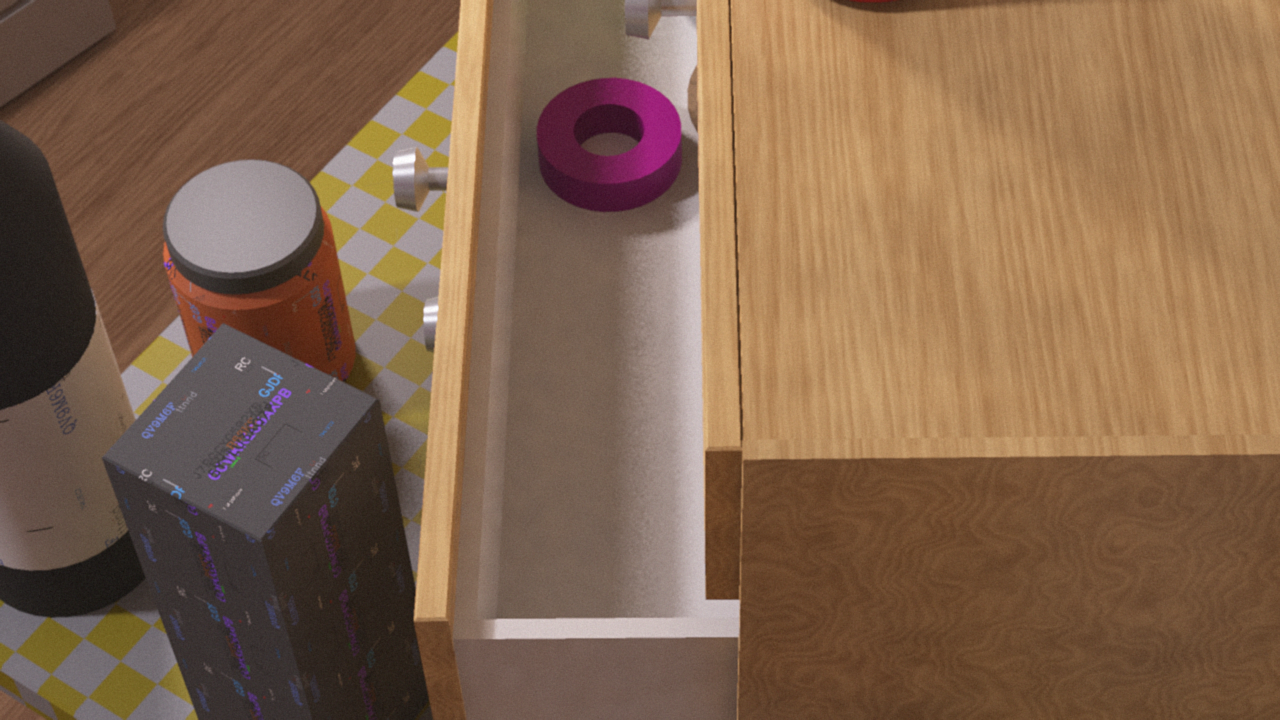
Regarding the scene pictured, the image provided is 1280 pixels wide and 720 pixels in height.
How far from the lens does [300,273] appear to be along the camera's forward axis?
101.6 cm

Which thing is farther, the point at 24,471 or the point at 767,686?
the point at 24,471

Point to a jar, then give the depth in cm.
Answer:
[259, 263], 100.0 cm

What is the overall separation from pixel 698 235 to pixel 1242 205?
0.31m

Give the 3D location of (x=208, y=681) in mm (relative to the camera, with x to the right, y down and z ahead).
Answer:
(-175, 131, 919)

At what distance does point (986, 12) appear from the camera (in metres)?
0.80

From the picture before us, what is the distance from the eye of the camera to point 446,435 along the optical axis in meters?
0.83

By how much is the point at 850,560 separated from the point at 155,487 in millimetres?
250

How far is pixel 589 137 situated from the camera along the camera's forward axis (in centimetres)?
103.9

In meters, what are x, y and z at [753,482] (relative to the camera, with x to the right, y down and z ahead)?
(0.035, 0.038, 0.696)

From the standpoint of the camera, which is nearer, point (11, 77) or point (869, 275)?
point (869, 275)

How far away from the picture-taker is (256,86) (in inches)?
86.56

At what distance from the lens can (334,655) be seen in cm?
87.8

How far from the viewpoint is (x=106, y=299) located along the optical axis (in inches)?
80.26

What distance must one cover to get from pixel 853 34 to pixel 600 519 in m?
0.23

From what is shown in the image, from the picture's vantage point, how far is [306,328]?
103.6 cm

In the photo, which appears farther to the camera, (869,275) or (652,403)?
(652,403)

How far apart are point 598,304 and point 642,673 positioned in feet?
0.71
